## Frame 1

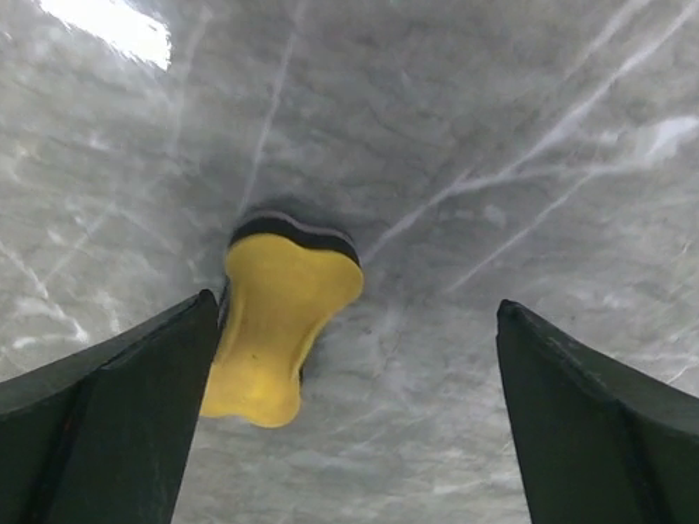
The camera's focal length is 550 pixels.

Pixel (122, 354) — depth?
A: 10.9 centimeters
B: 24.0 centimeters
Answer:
A
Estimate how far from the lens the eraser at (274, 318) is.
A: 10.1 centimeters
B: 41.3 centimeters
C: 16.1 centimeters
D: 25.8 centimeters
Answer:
C
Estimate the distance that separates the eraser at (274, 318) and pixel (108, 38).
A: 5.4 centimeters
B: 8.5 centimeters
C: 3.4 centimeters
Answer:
B
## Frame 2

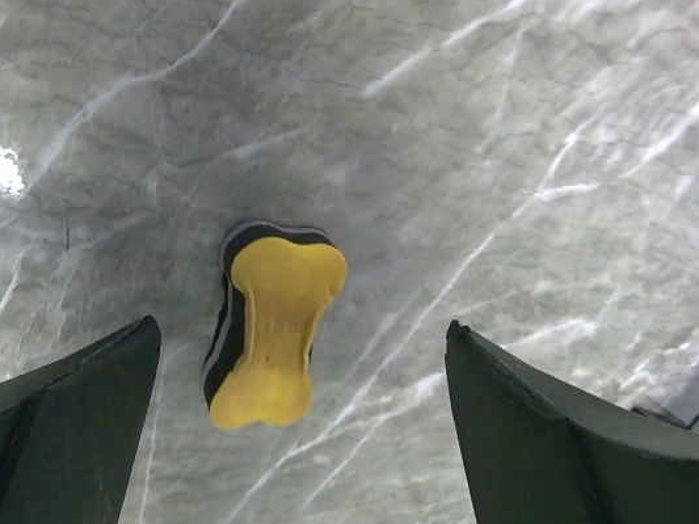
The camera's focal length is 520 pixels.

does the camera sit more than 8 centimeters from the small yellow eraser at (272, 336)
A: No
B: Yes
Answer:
B
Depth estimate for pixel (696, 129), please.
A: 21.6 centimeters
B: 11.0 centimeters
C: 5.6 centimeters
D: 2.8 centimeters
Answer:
A
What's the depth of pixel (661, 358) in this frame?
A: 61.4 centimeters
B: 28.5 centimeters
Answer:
B
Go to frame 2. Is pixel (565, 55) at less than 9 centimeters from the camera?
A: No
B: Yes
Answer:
A
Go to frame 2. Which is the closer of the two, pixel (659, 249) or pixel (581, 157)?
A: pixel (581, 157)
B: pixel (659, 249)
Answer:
A
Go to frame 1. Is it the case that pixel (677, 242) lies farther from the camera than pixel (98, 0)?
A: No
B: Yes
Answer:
B
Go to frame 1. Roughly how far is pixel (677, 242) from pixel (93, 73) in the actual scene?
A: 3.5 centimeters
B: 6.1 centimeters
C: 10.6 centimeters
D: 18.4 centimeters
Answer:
D
